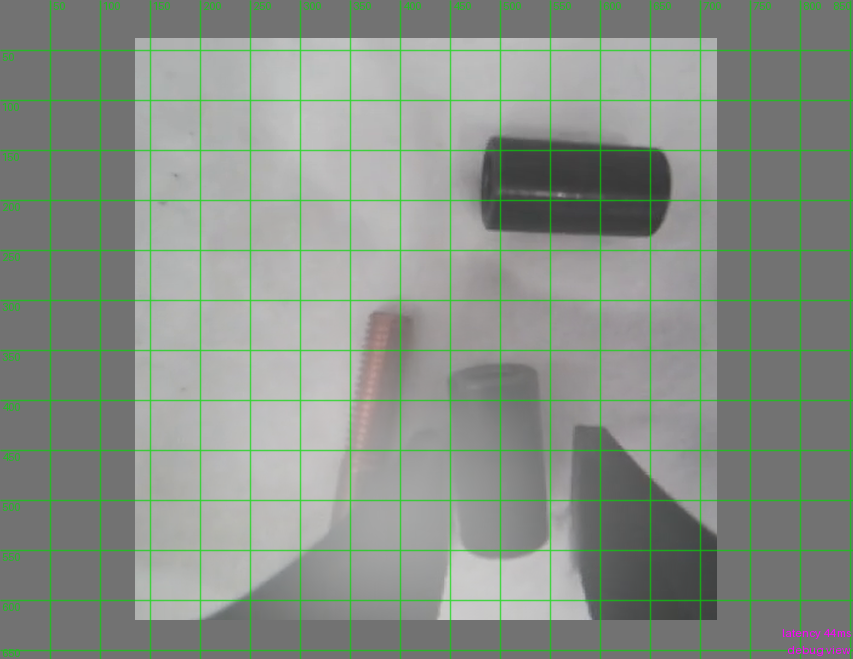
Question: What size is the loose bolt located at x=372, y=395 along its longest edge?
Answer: 0.034 m

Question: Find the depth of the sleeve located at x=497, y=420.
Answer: 0.108 m

